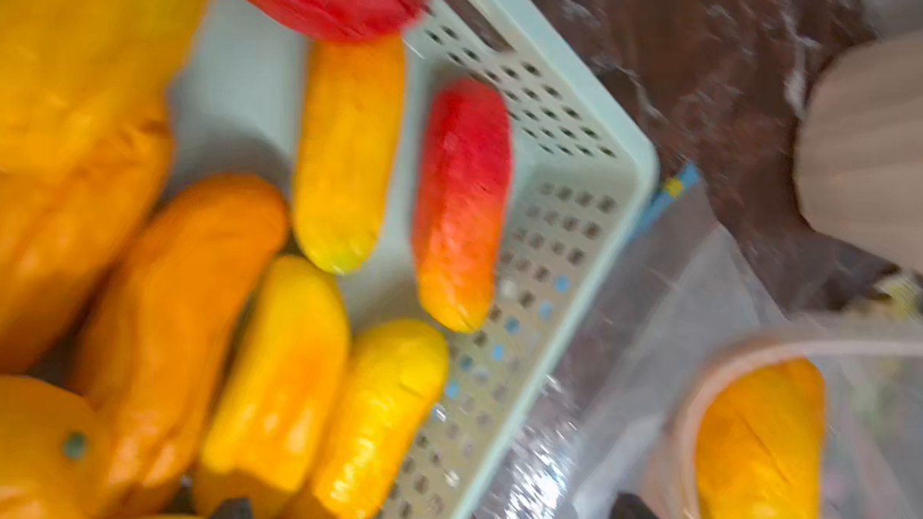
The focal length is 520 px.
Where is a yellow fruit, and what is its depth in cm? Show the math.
Position in the image: (758, 452)
Edges: (700, 513), (817, 517)
Span in pixels = √((817 − 700)² + (517 − 513)²) = 117 px
Real span ≈ 4.6 cm
Distance = focal length × real span ÷ span in pixels = 520 × 4.6 ÷ 117 = 20.4 cm
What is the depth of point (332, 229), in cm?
22.8
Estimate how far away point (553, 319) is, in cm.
25.3
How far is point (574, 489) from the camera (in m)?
0.393
